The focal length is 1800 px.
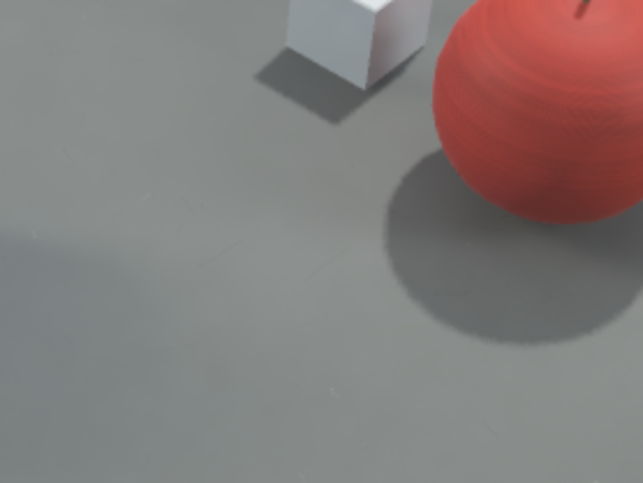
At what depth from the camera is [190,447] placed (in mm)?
467

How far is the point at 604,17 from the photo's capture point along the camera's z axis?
49.8 centimetres

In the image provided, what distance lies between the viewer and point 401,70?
0.58m

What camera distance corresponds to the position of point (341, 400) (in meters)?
0.48

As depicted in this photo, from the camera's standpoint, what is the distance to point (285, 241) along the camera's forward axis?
0.52 meters

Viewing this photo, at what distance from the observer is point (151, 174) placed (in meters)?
0.54

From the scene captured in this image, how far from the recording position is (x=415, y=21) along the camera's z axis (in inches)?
22.73
